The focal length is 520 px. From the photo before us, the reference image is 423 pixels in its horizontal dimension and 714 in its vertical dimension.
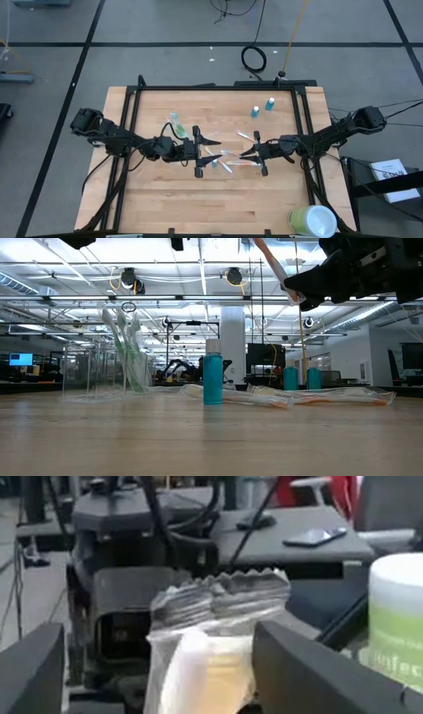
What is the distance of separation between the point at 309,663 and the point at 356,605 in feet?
1.62

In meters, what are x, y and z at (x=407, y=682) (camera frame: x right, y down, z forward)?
(0.157, 0.070, 0.476)

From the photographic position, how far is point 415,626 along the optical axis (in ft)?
1.50

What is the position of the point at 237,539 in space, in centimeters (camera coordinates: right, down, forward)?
(5.5, -13.3, 126.2)

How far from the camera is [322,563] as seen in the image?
115.8 cm

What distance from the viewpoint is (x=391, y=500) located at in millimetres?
2217

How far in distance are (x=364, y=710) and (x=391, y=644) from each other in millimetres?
423

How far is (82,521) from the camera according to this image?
1.024 ft

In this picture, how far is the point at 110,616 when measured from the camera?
292mm

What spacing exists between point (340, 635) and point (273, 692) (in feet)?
1.56

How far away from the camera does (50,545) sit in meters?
1.23

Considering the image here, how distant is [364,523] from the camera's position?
2.32 m

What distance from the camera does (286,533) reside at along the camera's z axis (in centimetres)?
134.0

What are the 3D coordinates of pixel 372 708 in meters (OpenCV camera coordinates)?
(0.020, 0.014, 0.074)

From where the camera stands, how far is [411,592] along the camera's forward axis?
0.46 metres
